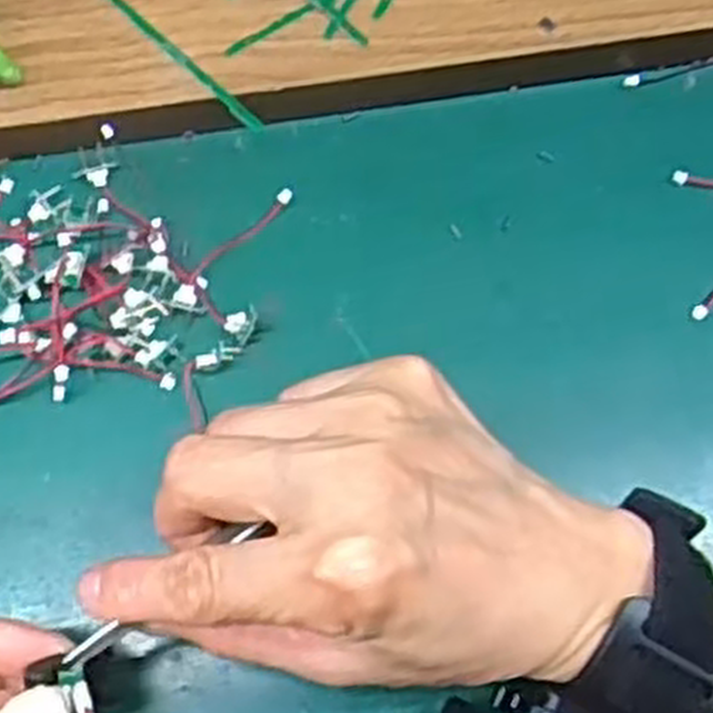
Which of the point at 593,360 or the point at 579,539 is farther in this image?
the point at 593,360

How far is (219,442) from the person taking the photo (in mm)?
273

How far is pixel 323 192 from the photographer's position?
39.8cm

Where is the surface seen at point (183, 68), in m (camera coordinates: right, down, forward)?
(-0.063, -0.104, 0.380)

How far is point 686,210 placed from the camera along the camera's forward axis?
1.325ft

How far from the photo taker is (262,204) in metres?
0.392

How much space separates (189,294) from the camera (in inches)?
14.92

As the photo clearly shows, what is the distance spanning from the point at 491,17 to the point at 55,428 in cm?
21.5

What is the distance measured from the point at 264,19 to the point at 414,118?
0.226 feet

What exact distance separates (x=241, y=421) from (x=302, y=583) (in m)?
0.052

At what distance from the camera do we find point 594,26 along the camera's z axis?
39.2 centimetres

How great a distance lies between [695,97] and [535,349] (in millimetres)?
121

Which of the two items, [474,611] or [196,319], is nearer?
[474,611]

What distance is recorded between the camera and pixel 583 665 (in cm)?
29.0

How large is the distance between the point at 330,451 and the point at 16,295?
0.541 feet

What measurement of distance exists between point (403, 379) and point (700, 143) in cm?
19.1

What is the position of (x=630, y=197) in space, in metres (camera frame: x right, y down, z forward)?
(0.102, -0.059, 0.404)

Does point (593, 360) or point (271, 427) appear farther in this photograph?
point (593, 360)

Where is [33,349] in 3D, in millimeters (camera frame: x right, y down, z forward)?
(-112, -2, 367)

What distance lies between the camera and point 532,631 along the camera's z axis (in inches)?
11.09

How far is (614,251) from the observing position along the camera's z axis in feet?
1.304
